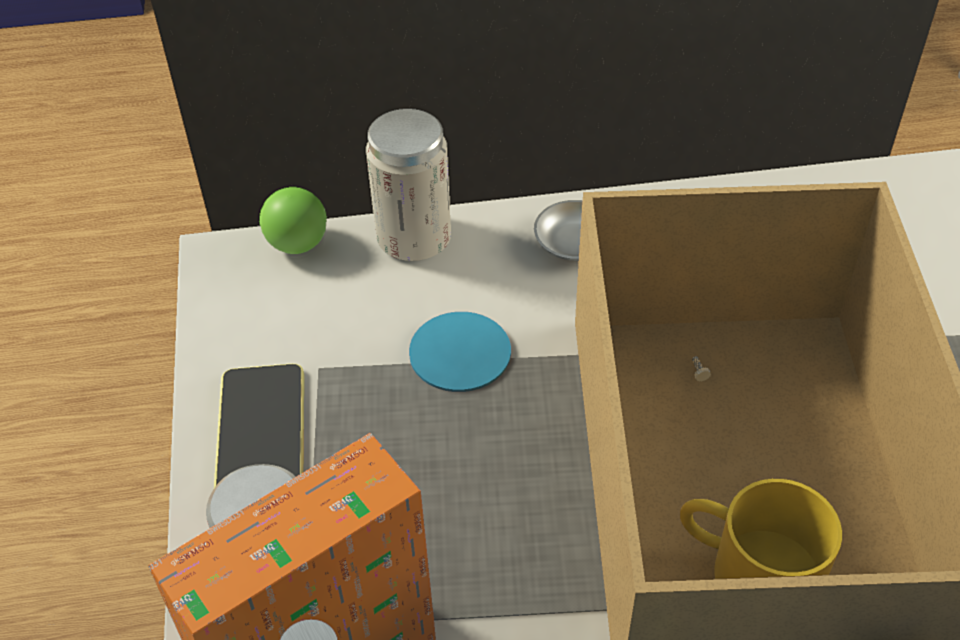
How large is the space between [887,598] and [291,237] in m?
0.653

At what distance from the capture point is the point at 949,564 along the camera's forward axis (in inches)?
34.84

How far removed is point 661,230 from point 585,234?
0.079 meters

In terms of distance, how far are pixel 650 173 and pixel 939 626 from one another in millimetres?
877

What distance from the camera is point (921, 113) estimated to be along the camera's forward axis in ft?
7.740

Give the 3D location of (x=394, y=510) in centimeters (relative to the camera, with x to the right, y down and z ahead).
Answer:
(-5.5, 12.2, 75.6)

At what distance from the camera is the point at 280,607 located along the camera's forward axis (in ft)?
2.433

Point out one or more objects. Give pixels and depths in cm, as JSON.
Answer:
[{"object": "ball", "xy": [293, 220], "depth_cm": 115.7}, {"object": "jar", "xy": [409, 184], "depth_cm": 111.1}]

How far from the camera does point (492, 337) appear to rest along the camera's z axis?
44.01 inches

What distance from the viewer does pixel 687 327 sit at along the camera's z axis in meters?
1.126

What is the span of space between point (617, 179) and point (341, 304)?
555mm

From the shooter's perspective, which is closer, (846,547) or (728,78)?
(846,547)

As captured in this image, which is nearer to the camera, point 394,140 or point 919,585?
point 919,585

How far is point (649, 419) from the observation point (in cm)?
105.5

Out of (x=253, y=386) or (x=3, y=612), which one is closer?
(x=253, y=386)

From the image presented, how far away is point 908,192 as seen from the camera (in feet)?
4.099

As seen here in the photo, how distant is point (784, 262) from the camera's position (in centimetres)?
107.1

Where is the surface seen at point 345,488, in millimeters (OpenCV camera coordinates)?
(-87, 109, 764)
